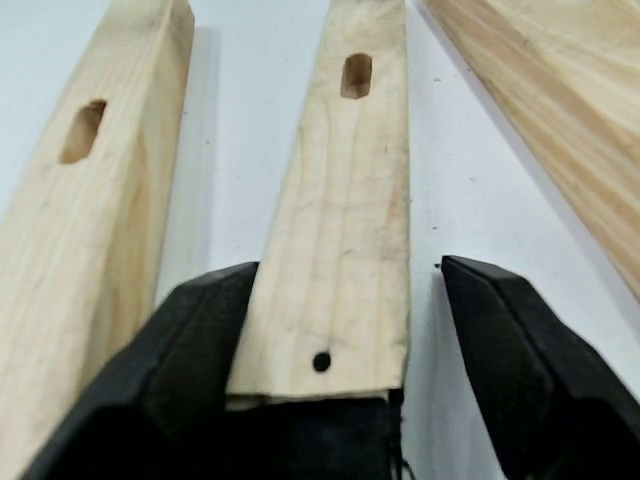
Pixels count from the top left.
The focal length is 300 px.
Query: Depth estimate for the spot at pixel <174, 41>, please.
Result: 14.2 cm
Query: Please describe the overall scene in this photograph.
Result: Several pieces of light-coloured wood rest on a white surface. Two of them have elongated slots cut into them, and the middle one also has a small dark round hole near its closest end. Two black gripper fingers extend into view from the bottom, one on either side of the middle piece.
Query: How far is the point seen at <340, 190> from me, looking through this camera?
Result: 9.0 cm
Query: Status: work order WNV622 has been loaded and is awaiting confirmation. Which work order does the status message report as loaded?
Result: The loaded work order is WNV622.
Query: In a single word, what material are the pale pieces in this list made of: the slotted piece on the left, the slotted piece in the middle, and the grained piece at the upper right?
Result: Wood.
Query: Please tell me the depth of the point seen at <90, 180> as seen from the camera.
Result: 9.3 cm
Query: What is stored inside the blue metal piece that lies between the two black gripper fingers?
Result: The piece is pale wood, not blue metal.
